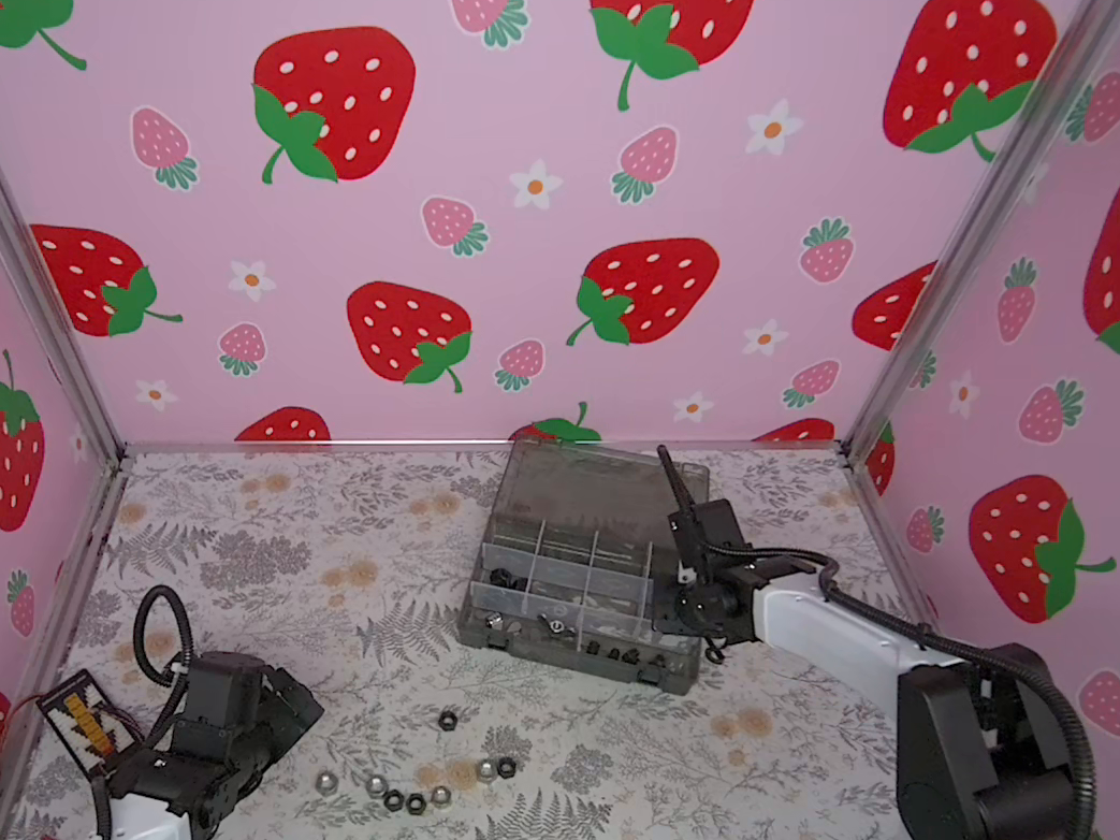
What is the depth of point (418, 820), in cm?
87.0
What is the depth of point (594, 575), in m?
1.03
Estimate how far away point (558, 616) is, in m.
1.01
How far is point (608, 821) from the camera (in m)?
0.87
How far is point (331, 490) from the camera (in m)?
1.18
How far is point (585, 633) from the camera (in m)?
0.97
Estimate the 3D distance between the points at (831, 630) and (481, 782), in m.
0.45
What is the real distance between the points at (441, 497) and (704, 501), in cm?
38.7
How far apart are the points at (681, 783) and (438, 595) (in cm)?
38.2
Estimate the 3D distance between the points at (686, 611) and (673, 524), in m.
0.10
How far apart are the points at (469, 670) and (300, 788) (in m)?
0.25
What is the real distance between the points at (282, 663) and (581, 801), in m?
0.40
